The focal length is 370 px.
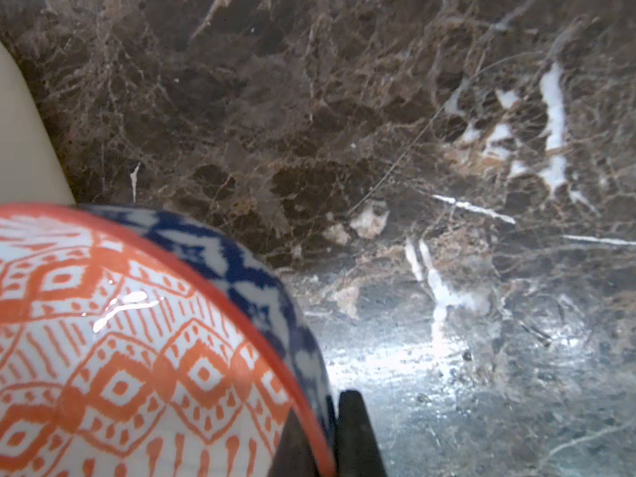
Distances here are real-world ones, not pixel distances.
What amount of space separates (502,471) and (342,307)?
100 mm

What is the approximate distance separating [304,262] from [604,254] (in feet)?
0.37

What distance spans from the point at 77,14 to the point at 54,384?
0.14 m

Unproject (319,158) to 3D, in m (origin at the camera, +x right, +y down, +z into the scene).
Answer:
(0.001, -0.030, 0.143)

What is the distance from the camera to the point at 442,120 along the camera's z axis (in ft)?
0.42

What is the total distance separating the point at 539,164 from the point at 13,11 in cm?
22.5

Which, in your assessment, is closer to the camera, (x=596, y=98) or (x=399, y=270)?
(x=596, y=98)

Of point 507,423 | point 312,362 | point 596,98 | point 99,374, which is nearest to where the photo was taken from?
point 312,362

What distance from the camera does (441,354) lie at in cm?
15.9

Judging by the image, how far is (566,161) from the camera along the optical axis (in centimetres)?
12.1

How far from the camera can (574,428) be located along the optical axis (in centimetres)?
15.4

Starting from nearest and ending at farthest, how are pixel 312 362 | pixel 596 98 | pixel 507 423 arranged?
1. pixel 312 362
2. pixel 596 98
3. pixel 507 423

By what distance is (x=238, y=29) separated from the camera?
0.442 ft

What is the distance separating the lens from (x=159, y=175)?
0.17m

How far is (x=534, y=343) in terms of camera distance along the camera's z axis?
5.75 inches

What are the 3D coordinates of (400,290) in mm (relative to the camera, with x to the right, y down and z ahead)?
(35, 20, 153)

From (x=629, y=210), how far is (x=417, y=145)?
74 mm

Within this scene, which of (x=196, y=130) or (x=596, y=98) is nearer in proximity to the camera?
(x=596, y=98)

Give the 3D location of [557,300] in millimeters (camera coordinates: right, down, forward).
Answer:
(90, 21, 138)

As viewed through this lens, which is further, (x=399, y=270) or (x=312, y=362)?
(x=399, y=270)

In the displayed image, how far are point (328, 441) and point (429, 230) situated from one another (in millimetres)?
89

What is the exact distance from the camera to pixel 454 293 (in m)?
0.15

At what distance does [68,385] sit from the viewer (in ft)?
0.43
